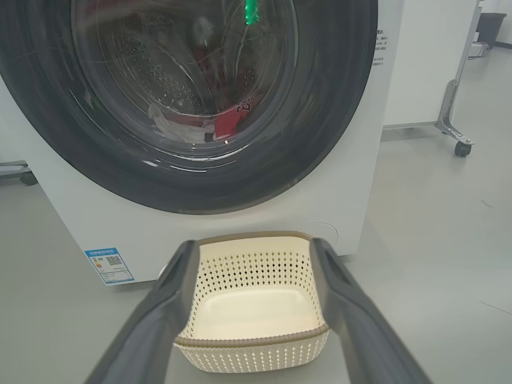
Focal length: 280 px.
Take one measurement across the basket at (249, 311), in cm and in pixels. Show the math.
True span: about 24.2 cm
Edges: (244, 234), (254, 372)
Apparent span = sqrt((254 - 244)^2 + (372 - 234)^2) = 138 px
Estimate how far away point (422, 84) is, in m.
1.014
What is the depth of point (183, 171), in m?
0.449
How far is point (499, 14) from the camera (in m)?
2.288
